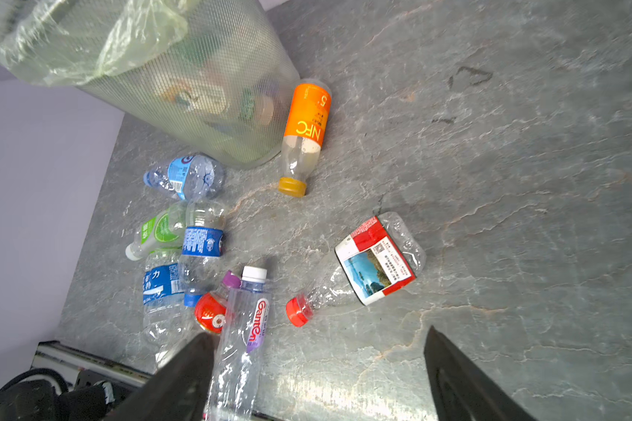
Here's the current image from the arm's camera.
Measured left/right from the fingertips, the crushed red-and-white labelled bottle near (378, 260) sits 6.8 cm to the right.
The left/right displacement of the purple cap near (232, 280) relative to the tool tip is 12.4 cm to the left.
The fingertips would draw level with the purple cap near (232, 280) after a forward move of 21.9 cm.
